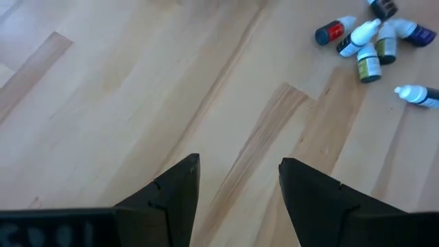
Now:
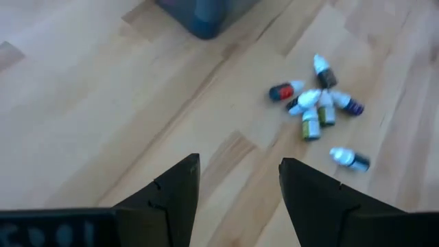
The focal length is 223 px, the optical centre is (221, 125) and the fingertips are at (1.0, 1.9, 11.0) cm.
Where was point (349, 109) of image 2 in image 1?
[415, 37]
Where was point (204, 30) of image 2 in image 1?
out of view
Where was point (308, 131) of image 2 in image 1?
[366, 71]
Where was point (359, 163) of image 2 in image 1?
[433, 99]
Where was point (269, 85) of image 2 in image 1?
[315, 27]
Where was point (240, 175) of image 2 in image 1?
[293, 131]
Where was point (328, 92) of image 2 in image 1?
[388, 22]
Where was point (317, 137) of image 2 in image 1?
[378, 76]
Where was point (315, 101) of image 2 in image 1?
[372, 35]
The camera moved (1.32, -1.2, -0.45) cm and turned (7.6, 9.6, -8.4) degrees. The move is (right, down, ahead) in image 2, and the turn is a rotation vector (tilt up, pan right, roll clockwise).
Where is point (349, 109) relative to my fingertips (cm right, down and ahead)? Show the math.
Same point in image 1: (415, 37)
Lens distortion: small, but the point shifts too little to triangulate reliably
Depth by eye ≈ 29.6 cm
Right of the camera ≈ 17.2 cm
Down from the camera ≈ -2.2 cm
From the fingertips = (right, down, depth) − fingertips = (17.2, -2.2, 29.6) − (1.0, 1.9, 11.0) = (16.2, -4.1, 18.6) cm
Would the fingertips close on that exact spot? no
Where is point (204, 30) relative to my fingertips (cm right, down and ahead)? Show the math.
Same point in image 1: out of view, so can't triangulate
Depth by eye ≈ 26.1 cm
Right of the camera = (x − centre x) × depth / focal length = (204 − 221) × 26.1 / 223 = -2.0 cm
Down from the camera = (y − centre y) × depth / focal length = (30 − 125) × 26.1 / 223 = -11.1 cm
From the fingertips = (right, down, depth) − fingertips = (-2.0, -11.1, 26.1) − (1.0, 1.9, 11.0) = (-3.0, -13.0, 15.1) cm
Would the fingertips close on that exact spot? no
